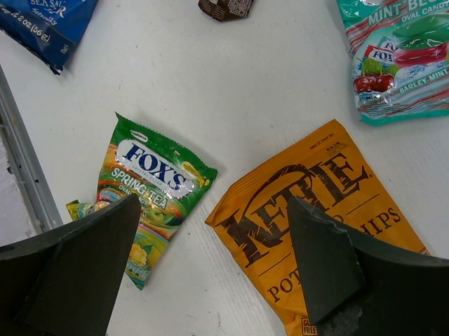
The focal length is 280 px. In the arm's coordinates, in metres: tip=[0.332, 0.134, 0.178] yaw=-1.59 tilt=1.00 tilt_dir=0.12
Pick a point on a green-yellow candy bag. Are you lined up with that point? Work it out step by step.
Green-yellow candy bag: at (151, 189)
Where the gripper would land if lowered straight down: (244, 201)
Error right in the image ~ -0.104 m
Error up in the image ~ 0.012 m
Image right, in the arm's axes = (cos(yaw), sin(yaw)) = (cos(-1.59), sin(-1.59)) = (-0.019, -1.000)
Image up, in the arm's axes = (-sin(yaw), cos(yaw)) = (1.000, -0.019)
Move = error right * image right + error up * image up = -0.104 * (-0.019, -1.000) + 0.012 * (1.000, -0.019) = (0.014, 0.104) m
New position = tip + move = (0.332, 0.134) + (0.014, 0.104) = (0.346, 0.238) m
Distance to move = sqrt(0.014**2 + 0.104**2) = 0.105 m
Lined up (within 0.02 m)? 0.105 >= 0.02, so no
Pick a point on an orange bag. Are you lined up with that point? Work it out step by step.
Orange bag: at (344, 199)
Where the gripper would land if lowered straight down: (244, 201)
Error right in the image ~ 0.091 m
Error up in the image ~ 0.003 m
Image right, in the arm's axes = (cos(yaw), sin(yaw)) = (cos(-1.59), sin(-1.59)) = (-0.019, -1.000)
Image up, in the arm's axes = (-sin(yaw), cos(yaw)) = (1.000, -0.019)
Move = error right * image right + error up * image up = 0.091 * (-0.019, -1.000) + 0.003 * (1.000, -0.019) = (0.001, -0.091) m
New position = tip + move = (0.332, 0.134) + (0.001, -0.091) = (0.333, 0.043) m
Distance to move = sqrt(0.001**2 + (-0.091)**2) = 0.091 m
Lined up (within 0.02 m)? 0.091 >= 0.02, so no
